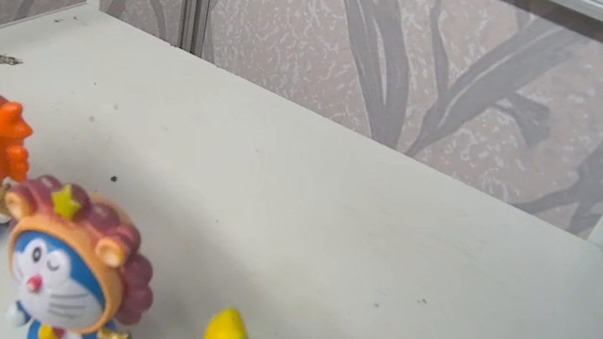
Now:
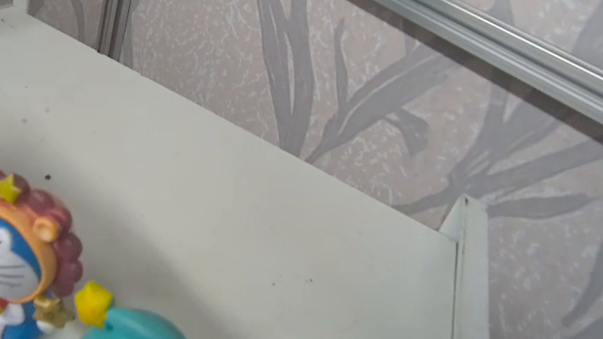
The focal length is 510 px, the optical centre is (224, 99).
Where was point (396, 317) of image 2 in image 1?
out of view
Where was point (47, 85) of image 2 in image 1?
[117, 81]
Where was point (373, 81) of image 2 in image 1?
[479, 64]
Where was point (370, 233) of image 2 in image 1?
[496, 239]
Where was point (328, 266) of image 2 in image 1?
[446, 280]
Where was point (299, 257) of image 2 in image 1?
[409, 268]
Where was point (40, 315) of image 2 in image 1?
out of view
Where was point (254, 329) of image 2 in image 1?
out of view
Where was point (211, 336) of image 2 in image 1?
out of view
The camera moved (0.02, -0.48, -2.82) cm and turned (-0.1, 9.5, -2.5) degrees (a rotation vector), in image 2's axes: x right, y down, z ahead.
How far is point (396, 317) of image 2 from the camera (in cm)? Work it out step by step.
Match in image 1: out of view, so can't triangulate
Depth ≈ 19.6 cm
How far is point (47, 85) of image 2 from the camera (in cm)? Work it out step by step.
Match in image 1: (117, 81)
Lens distortion: small
Without the rotation = (117, 81) rotated by (0.1, -9.5, 2.5) degrees = (26, 72)
Disparity in x = 26 − 47 = -21 px
Pixels from centre = 26 − 224 = -198 px
Depth = (focal length × move right − pixels from centre × move ahead) / disparity = (510 × 0.02 − (-198) × (-2.82)) / (-21) = (10.2 − 558.36) / (-21) = -548.16 / (-21) = 26.1 cm
